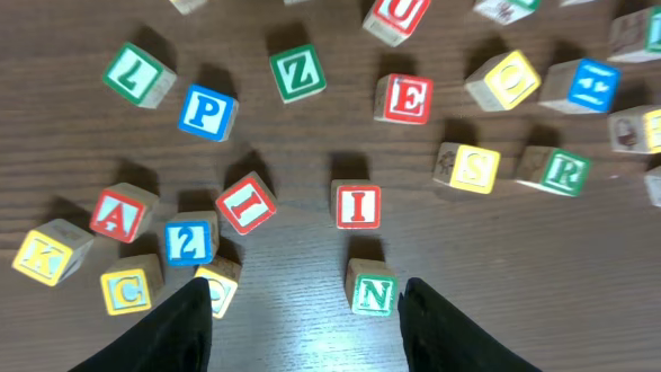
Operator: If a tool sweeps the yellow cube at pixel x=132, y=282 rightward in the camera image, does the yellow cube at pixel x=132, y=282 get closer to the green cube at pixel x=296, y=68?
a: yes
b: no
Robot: a
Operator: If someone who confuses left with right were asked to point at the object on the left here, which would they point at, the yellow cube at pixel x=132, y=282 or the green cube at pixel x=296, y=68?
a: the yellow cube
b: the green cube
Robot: b
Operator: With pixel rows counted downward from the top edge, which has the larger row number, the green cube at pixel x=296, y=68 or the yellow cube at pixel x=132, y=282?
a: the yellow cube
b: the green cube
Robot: a
